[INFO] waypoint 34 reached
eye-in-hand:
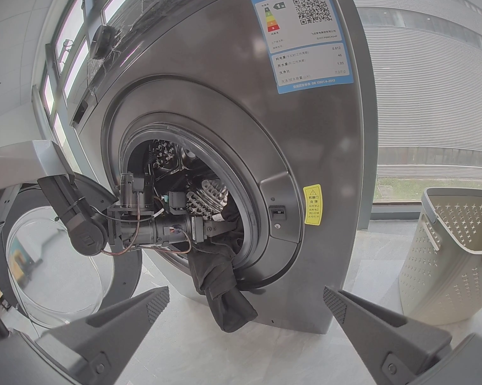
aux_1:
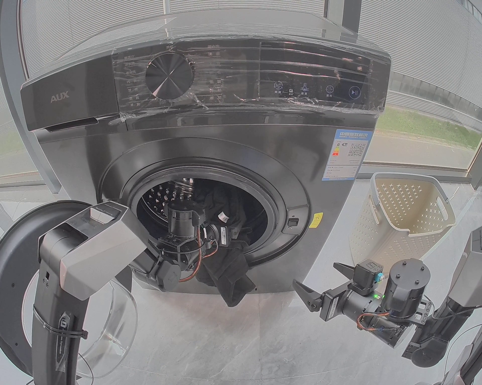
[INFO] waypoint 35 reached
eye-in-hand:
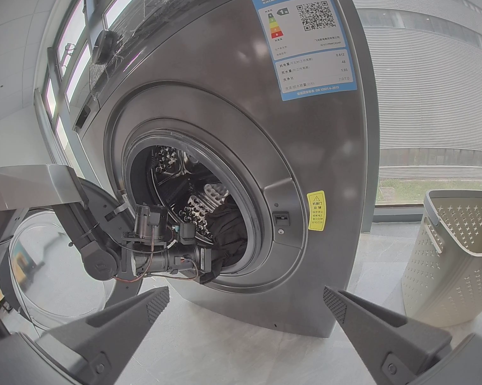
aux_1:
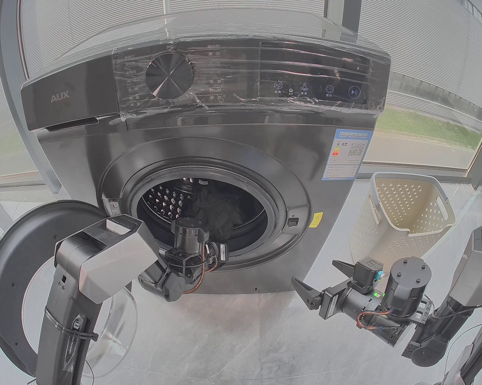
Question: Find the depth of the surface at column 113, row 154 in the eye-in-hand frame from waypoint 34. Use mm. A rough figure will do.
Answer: 294 millimeters.

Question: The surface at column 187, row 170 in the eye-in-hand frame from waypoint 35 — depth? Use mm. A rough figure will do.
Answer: 636 millimeters.

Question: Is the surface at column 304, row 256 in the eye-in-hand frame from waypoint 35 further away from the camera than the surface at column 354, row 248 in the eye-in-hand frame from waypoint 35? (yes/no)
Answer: Yes.

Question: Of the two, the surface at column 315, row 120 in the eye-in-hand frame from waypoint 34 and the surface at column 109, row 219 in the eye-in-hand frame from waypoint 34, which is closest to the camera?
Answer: The surface at column 315, row 120 in the eye-in-hand frame from waypoint 34.

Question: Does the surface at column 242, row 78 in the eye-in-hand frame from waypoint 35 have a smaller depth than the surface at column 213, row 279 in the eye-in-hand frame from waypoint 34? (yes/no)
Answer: Yes.

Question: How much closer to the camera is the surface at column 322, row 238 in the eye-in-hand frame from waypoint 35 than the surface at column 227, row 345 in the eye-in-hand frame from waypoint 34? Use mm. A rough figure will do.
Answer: 210 millimeters.

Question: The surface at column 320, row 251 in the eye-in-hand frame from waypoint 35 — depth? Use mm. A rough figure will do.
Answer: 200 millimeters.

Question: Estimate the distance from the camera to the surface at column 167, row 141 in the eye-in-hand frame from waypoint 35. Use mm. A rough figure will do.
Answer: 216 millimeters.

